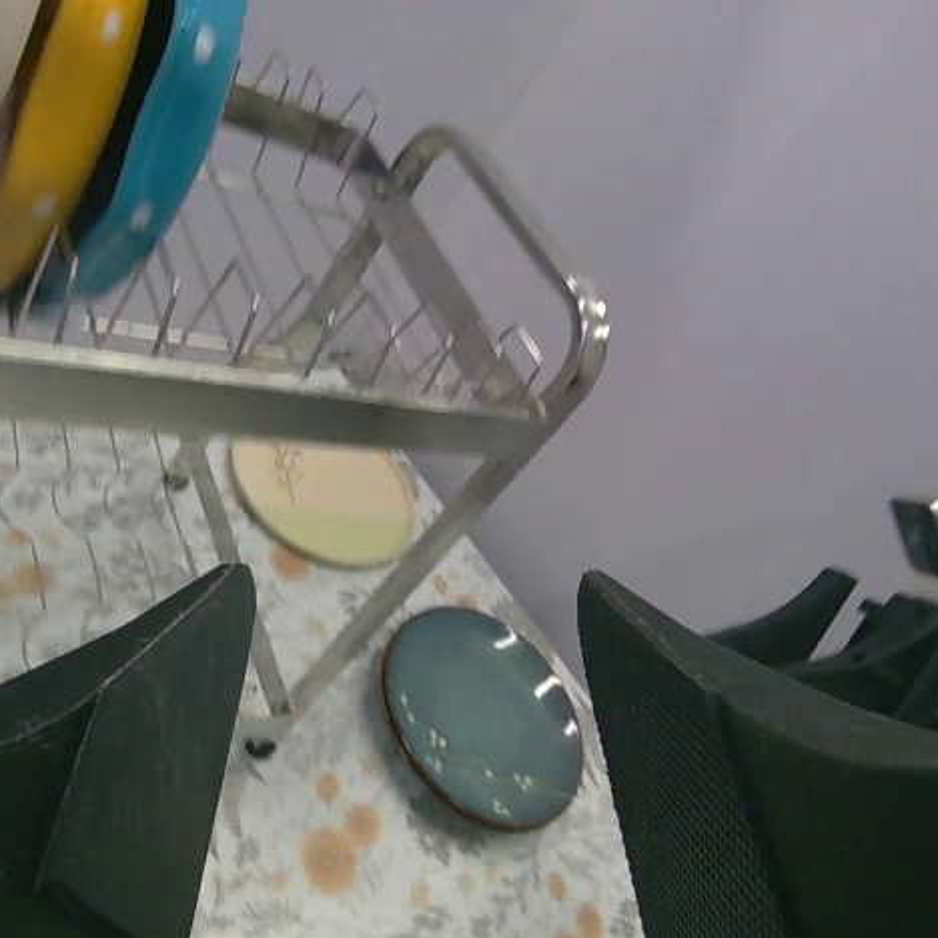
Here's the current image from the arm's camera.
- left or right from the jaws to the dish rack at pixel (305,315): left
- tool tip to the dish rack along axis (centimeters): 35.8
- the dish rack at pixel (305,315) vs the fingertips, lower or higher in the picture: higher
